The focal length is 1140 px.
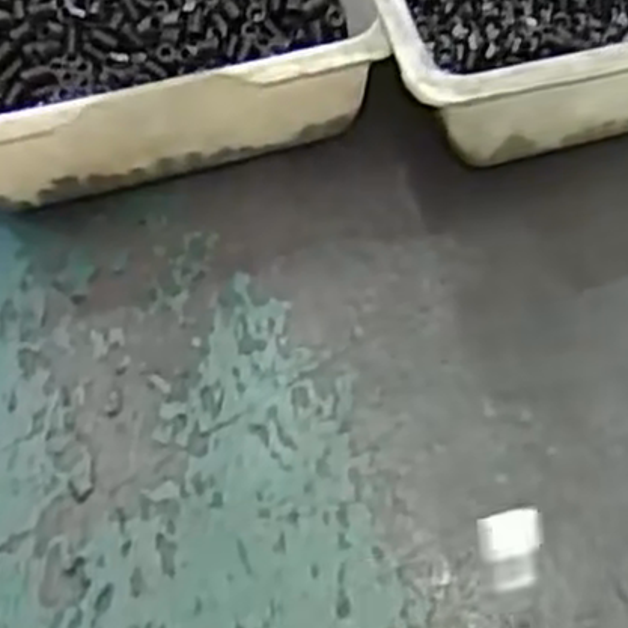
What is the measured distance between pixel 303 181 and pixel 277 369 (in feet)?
0.187

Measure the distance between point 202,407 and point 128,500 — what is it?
29mm

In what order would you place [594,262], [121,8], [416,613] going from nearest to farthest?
[416,613], [594,262], [121,8]

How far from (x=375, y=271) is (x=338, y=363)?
1.14 inches

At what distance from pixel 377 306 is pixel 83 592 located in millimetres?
100

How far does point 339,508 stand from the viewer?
0.926ft

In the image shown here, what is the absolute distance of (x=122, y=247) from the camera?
0.325m

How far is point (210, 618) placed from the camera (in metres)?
0.275

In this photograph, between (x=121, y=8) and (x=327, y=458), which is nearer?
(x=327, y=458)

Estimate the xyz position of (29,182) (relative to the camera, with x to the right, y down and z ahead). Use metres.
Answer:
(-0.077, -0.036, 0.316)

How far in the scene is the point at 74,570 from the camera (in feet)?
0.937

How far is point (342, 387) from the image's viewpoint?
295 mm

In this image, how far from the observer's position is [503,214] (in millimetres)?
312

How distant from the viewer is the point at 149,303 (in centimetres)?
31.6

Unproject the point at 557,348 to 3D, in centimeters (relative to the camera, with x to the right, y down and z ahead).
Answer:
(6.3, 0.9, 29.1)

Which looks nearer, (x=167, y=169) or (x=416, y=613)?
(x=416, y=613)

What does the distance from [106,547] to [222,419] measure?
4.1cm

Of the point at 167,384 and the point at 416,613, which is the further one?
the point at 167,384

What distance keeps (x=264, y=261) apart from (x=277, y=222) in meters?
0.012

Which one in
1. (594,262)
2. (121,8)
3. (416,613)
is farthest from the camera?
(121,8)

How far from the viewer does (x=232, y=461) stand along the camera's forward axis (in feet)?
0.958

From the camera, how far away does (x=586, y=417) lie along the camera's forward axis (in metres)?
0.282

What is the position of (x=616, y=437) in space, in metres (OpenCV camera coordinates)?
(0.074, 0.030, 0.279)
